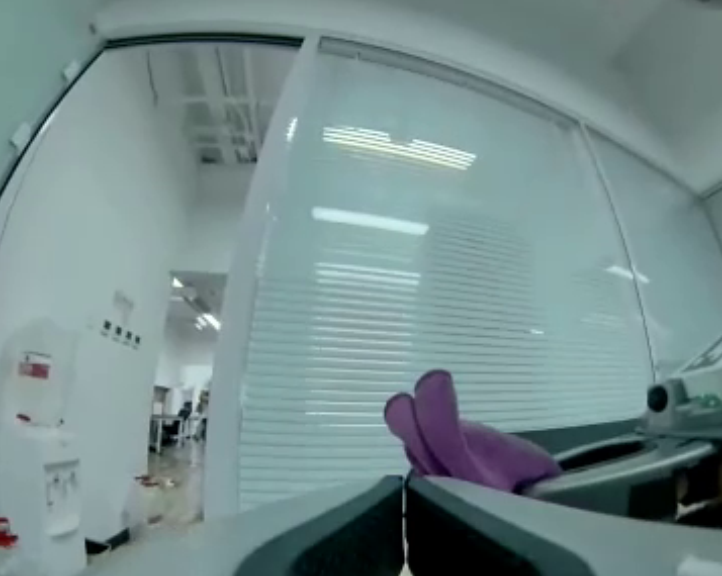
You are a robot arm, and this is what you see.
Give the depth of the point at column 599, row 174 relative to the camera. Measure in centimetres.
108.5 centimetres
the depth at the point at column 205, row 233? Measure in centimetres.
276.8 centimetres
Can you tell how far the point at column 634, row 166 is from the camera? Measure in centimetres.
123.5 centimetres
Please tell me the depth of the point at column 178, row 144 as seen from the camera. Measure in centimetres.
242.0 centimetres
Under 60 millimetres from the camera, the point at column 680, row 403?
No
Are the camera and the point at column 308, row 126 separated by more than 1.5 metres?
No
